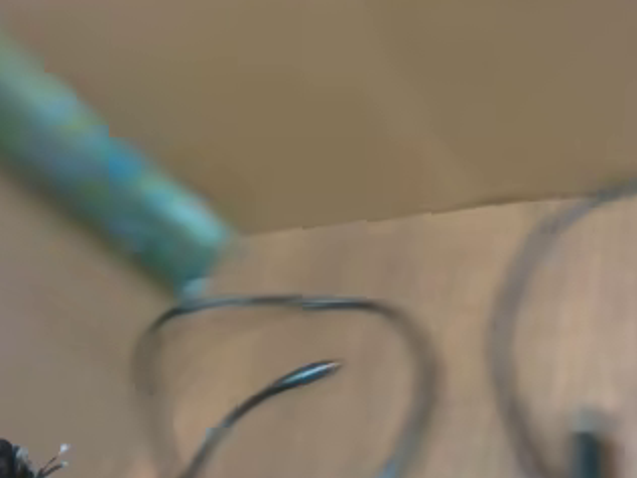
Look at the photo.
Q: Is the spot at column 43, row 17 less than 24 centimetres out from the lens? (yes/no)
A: no
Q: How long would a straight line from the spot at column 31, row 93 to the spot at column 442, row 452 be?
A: 32.6 centimetres
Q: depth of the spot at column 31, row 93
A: 42.0 centimetres
